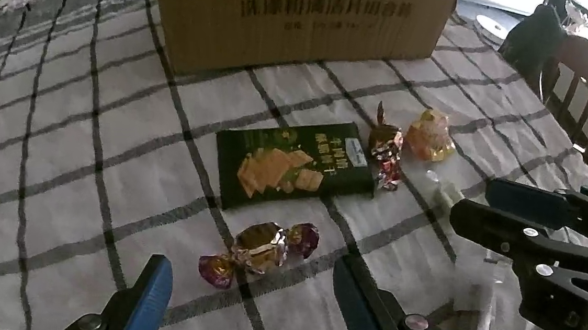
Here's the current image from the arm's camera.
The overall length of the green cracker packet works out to 8.4 cm.
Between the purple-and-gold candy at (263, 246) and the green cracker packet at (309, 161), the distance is 5.8 cm.
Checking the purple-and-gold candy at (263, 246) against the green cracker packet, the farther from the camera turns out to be the green cracker packet.
